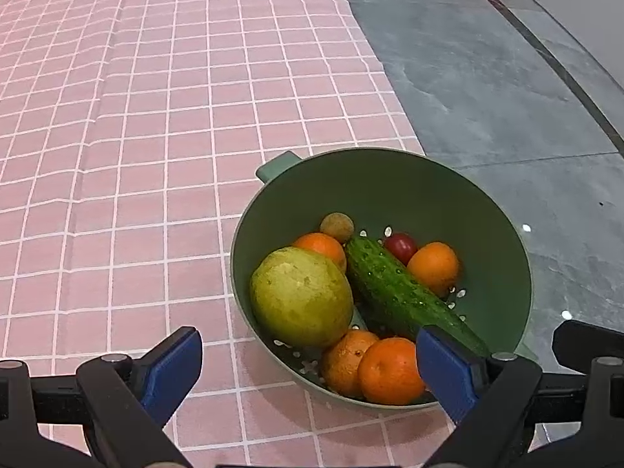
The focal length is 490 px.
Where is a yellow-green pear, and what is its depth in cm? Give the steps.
Location: (300, 296)
Edges: (250, 297), (351, 297)
Span in the image = 351 - 250 = 101 px
Physical span ~ 6.2 cm
Depth = focal length * physical span / span in the image = 490 * 6.2 / 101 = 30.1 cm
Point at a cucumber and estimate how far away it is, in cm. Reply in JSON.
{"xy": [404, 293], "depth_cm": 30.8}
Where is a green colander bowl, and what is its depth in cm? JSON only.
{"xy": [462, 202], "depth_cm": 35.1}
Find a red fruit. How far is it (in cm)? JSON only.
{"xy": [400, 245], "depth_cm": 37.1}
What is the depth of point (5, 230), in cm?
38.8
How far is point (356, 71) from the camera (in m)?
0.555
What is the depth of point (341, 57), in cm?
57.2
